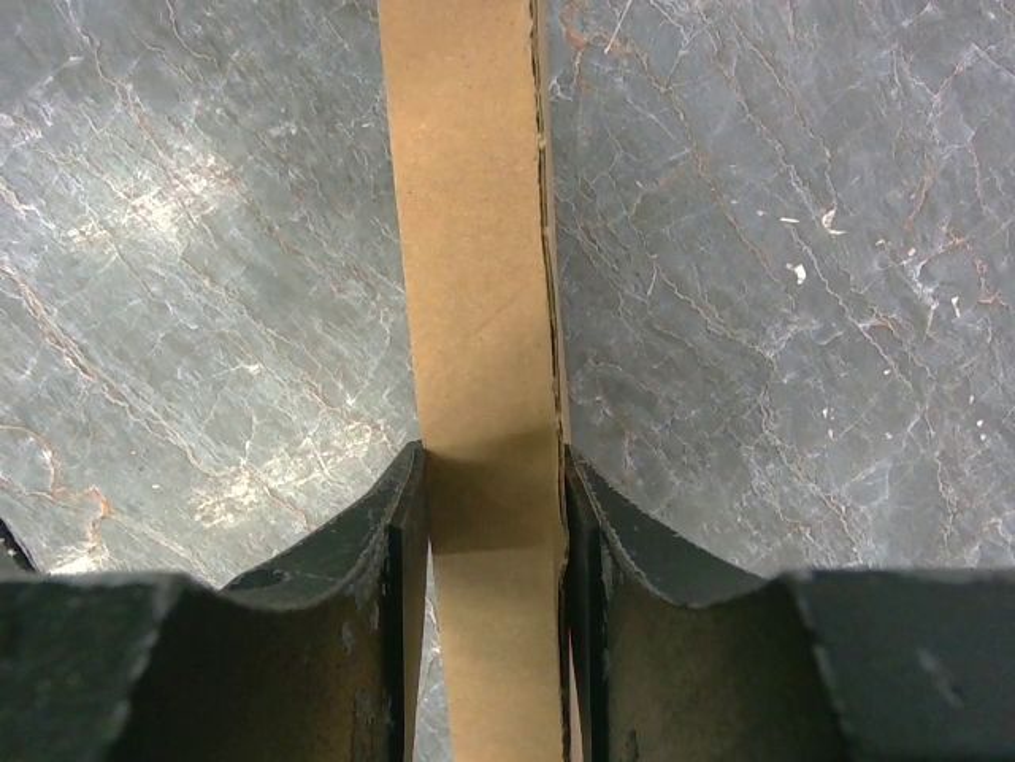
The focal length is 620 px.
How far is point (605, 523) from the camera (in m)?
0.10
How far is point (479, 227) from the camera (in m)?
0.12
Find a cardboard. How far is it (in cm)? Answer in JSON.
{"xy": [467, 103], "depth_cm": 11.8}
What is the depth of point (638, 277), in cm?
25.9
